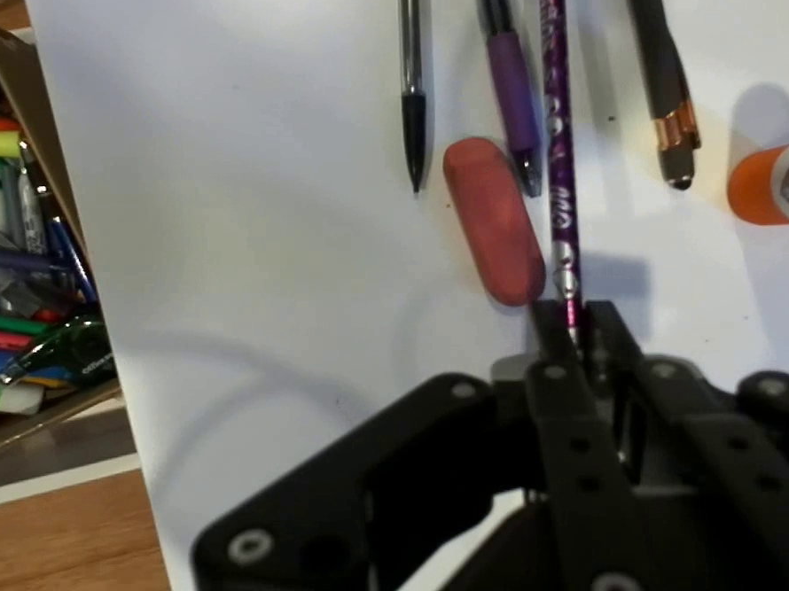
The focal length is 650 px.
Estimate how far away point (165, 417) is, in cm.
21.1
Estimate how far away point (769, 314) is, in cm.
24.7
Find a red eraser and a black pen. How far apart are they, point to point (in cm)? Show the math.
Red eraser: at (475, 167), depth ≈ 21.6 cm
Black pen: at (409, 89), depth ≈ 21.7 cm
Gap in the image plane ≈ 3.4 cm
Depth gap = 21.7 - 21.6 = 0.1 cm
Distance = √(gap in the image plane² + depth gap²) = √(3.4² + 0.1²) = 3.4 cm
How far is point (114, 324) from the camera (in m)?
0.208
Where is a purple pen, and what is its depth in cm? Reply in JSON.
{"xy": [554, 27], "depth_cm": 17.3}
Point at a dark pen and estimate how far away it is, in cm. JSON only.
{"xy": [665, 78], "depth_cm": 23.0}
